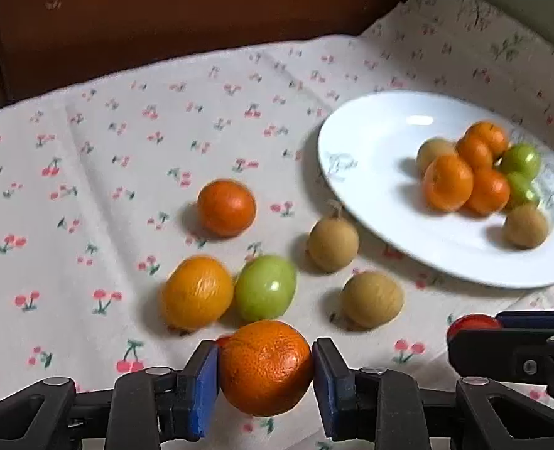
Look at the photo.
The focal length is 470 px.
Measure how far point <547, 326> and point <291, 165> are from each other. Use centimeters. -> Around 19.7 cm, point to point.
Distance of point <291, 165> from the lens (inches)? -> I'd say 12.3 in.
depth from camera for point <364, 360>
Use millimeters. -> 211 mm from the camera.
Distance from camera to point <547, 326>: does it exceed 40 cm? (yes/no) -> no
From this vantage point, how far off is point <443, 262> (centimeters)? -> The depth is 23.9 cm.
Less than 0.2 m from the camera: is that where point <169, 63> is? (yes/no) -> no
